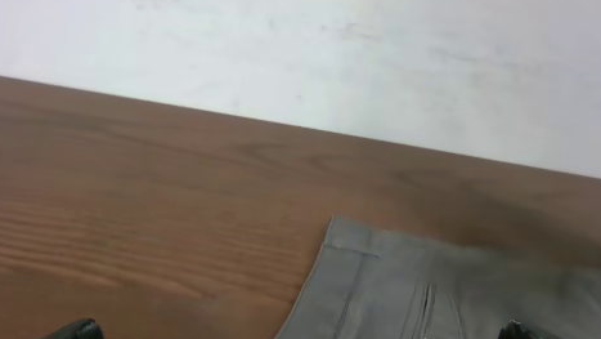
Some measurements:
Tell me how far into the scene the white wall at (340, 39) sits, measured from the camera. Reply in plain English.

I'd say 54.1 cm.

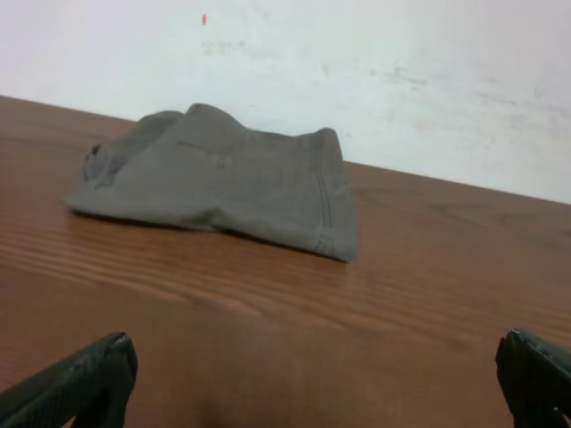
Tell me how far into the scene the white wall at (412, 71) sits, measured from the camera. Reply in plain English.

I'd say 51.2 cm.

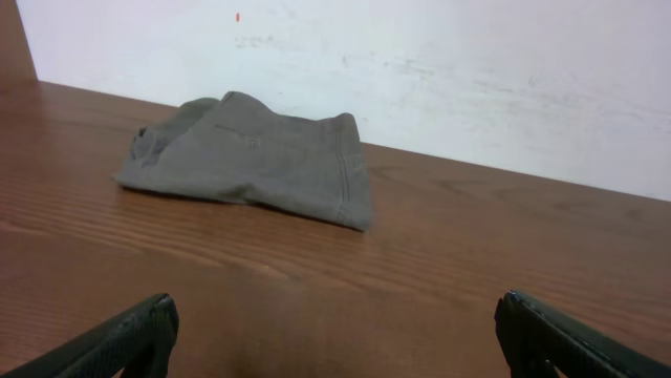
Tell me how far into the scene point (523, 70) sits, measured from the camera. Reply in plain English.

I'd say 52.6 cm.

